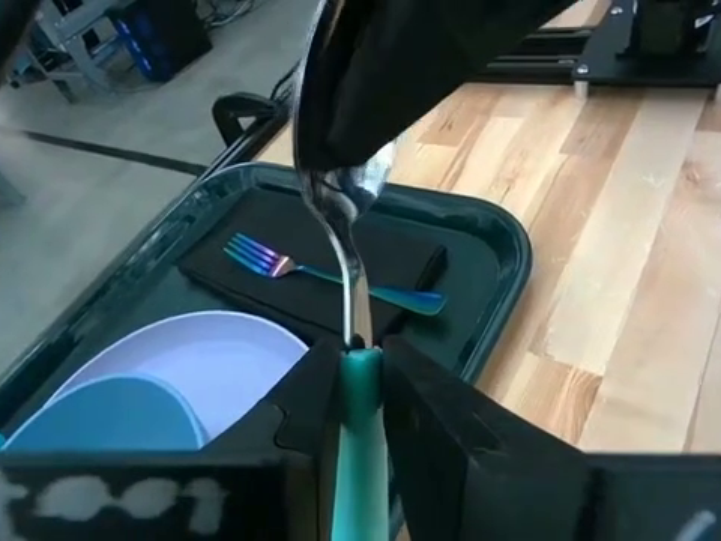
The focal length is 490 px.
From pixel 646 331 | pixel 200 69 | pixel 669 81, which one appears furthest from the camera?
pixel 200 69

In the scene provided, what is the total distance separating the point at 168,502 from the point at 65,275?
2.427 metres

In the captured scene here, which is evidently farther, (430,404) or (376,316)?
(376,316)

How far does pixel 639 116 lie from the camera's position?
425 mm

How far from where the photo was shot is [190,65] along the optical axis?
10.805 feet

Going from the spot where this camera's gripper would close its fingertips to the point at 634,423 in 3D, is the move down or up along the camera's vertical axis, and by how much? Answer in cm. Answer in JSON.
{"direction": "down", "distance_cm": 6.1}

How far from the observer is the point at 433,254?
0.367 metres

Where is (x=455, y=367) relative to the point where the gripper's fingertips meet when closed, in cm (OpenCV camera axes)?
(5.8, 4.1, 20.2)

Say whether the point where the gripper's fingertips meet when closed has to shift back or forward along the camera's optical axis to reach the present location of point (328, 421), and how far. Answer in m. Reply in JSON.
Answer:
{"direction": "back", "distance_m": 0.039}

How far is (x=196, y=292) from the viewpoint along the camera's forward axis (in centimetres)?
42.3

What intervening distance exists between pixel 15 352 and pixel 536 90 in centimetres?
210.7

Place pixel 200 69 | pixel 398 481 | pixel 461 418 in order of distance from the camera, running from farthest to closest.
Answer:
pixel 200 69, pixel 398 481, pixel 461 418

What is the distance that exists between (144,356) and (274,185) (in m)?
0.210

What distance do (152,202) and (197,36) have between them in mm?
1613

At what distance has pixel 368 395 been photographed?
9.9cm

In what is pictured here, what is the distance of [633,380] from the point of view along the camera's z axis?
28.4 centimetres

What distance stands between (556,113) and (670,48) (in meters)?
0.095

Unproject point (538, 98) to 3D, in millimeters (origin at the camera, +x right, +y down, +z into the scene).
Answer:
(169, -164, 480)

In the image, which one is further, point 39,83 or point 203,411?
point 39,83

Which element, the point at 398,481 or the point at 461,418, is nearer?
the point at 461,418

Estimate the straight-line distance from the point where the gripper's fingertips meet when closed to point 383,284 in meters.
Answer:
0.252

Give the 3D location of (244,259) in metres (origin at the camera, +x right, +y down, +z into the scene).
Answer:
(-0.103, -0.010, 0.420)

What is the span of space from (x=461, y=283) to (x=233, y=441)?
30.9 cm

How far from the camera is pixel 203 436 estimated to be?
0.232 metres

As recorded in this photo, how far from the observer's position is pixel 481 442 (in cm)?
6.3

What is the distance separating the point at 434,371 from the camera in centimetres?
8.8

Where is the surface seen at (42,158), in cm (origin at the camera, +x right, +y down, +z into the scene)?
(-209.4, -73.9, 302.4)
